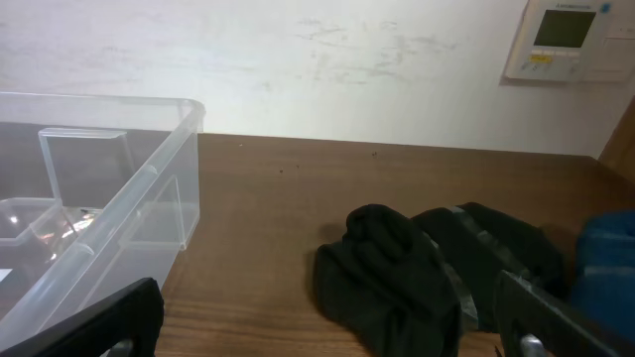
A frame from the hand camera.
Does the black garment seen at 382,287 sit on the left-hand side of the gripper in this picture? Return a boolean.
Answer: false
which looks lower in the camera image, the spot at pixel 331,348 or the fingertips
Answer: In the camera image, the spot at pixel 331,348 appears lower than the fingertips.
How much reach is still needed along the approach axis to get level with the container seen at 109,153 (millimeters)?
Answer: Around 264 mm forward.
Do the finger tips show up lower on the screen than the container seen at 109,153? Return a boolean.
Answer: True.
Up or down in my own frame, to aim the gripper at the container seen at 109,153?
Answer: You'd move down.
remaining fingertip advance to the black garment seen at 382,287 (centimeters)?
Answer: Approx. 13.0 cm.
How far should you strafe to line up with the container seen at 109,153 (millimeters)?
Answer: 232 mm to the left, approximately.
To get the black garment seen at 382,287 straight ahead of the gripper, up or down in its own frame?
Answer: Move down.
